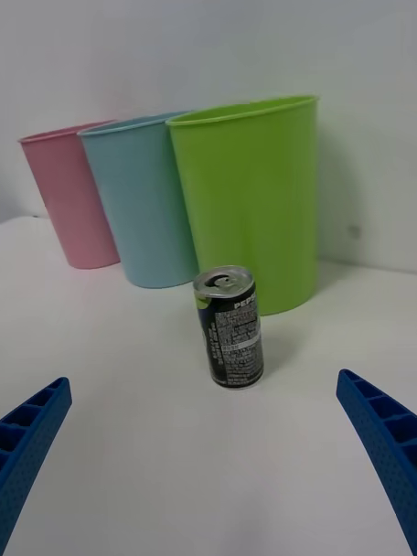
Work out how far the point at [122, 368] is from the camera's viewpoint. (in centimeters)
38.5
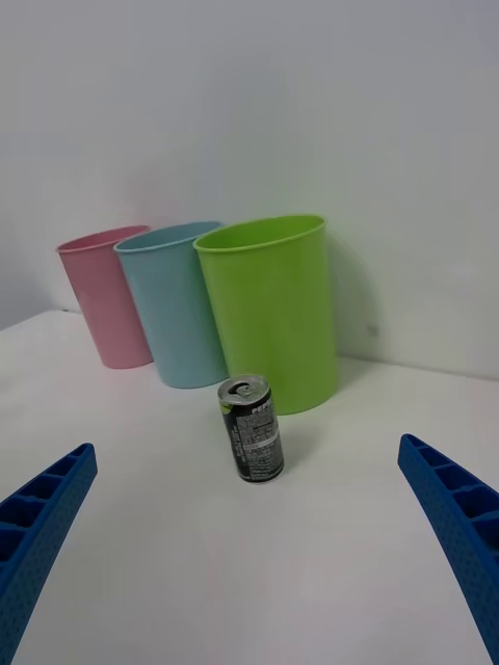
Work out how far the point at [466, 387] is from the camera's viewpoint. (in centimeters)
50.8
